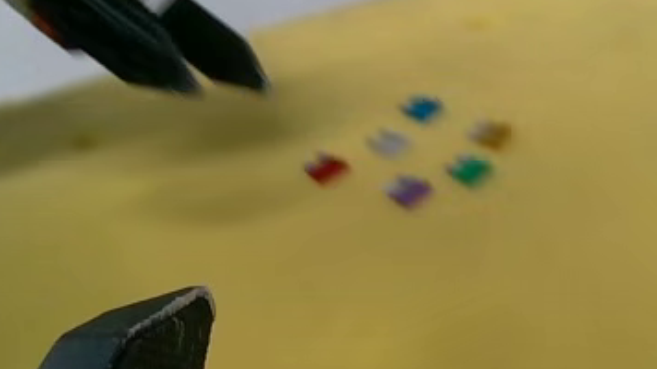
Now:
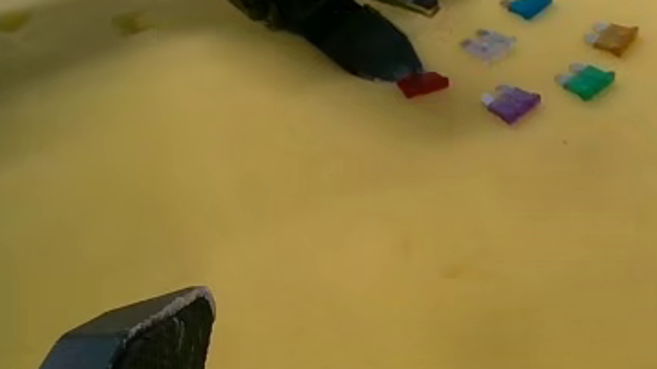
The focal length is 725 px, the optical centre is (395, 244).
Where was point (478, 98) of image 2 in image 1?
[381, 187]
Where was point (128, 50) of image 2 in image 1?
[81, 162]
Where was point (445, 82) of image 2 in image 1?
[353, 173]
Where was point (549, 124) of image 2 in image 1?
[441, 205]
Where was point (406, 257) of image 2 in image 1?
[323, 317]
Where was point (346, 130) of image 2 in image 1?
[271, 218]
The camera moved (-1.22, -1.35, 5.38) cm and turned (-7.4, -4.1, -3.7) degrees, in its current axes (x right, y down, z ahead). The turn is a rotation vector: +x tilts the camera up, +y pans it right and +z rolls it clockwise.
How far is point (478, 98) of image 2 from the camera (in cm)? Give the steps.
Match in image 1: (381, 187)
Lens distortion: small
With the camera's turn undone = (381, 187) rotated by (7.4, 4.1, 3.7) degrees = (440, 92)
Parallax in x = 440 - 478 = -38 px
Pixels from centre = 440 - 395 = 45 px
Depth = (focal length · move right - pixels from centre · move ahead) / parallax = (725 · (-1.22) - 45 · 5.38) / (-38) = (-884.5 - 242.1) / (-38) = -1126.6 / (-38) = 29.6 cm
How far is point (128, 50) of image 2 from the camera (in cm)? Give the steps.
Match in image 1: (81, 162)
Lens distortion: small
With the camera's turn undone = (81, 162) rotated by (7.4, 4.1, 3.7) degrees = (143, 50)
Parallax in x = 143 - 128 = 15 px
Pixels from centre = 143 - 395 = -252 px
Depth = (focal length · move right - pixels from centre · move ahead) / parallax = (725 · (-1.22) - (-252) · 5.38) / 15 = (-884.5 - (-1355.76)) / 15 = 471.26 / 15 = 31.4 cm
